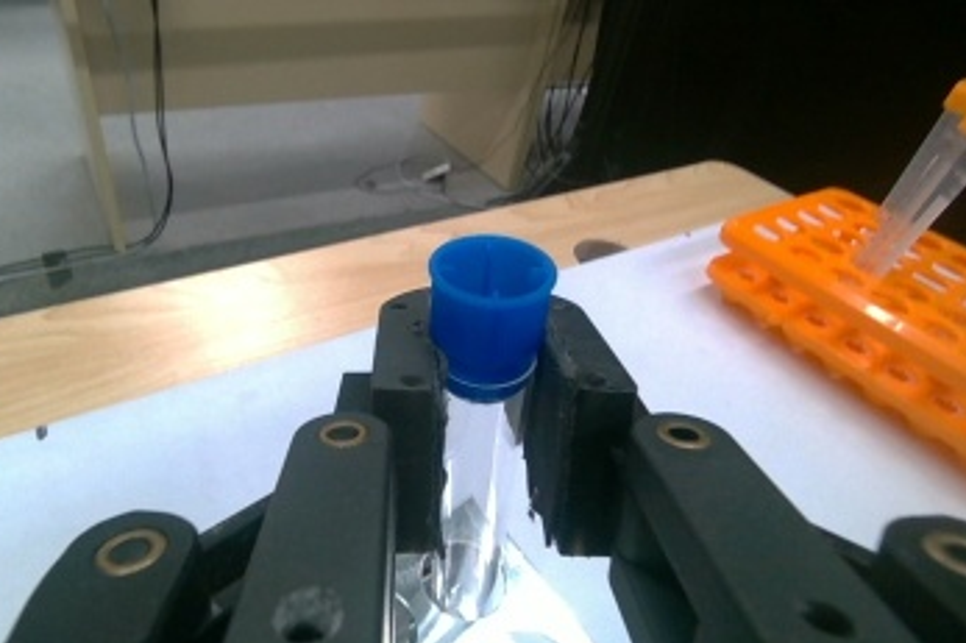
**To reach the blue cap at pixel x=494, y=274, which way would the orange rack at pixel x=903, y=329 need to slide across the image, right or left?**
left

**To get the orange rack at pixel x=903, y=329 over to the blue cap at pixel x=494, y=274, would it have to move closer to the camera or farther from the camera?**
closer

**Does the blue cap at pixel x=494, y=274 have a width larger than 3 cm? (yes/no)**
no

